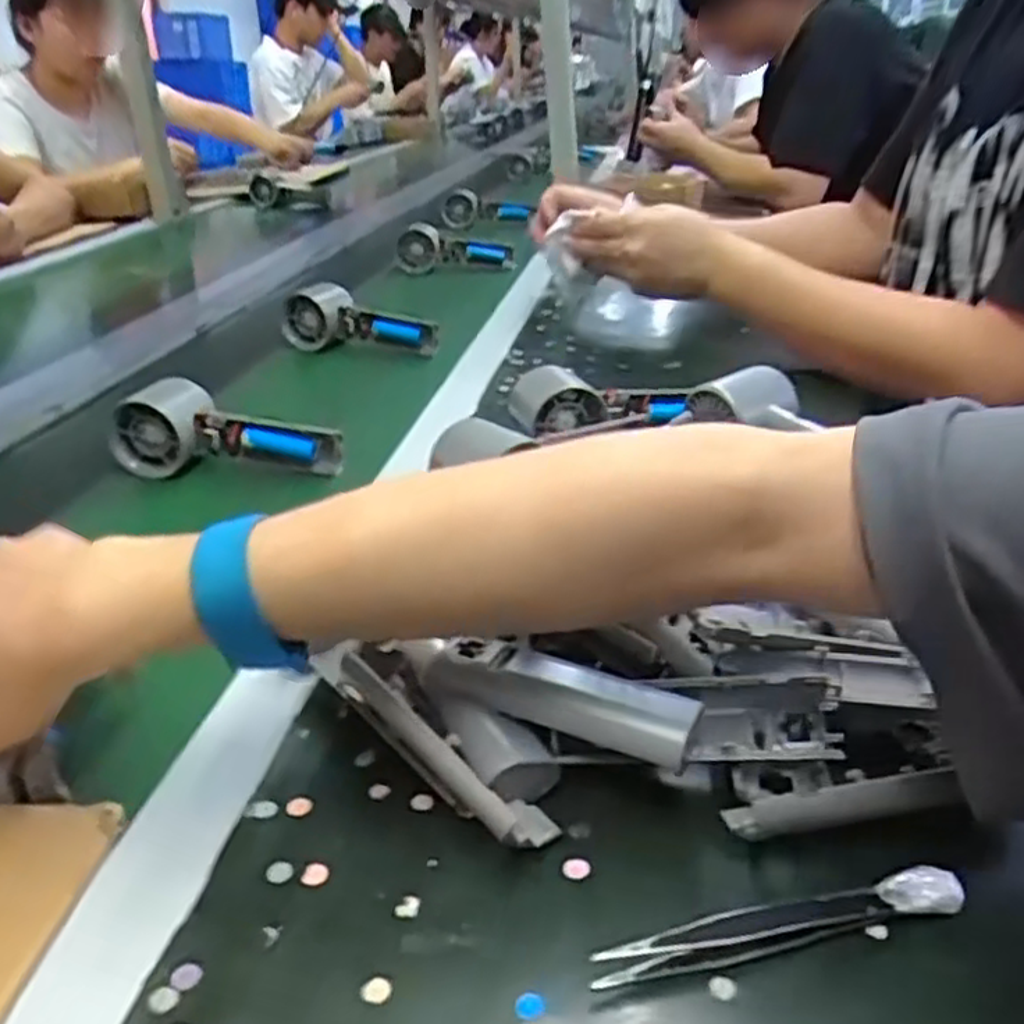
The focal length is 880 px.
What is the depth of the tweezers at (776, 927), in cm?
28.0
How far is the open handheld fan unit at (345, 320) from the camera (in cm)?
88.4
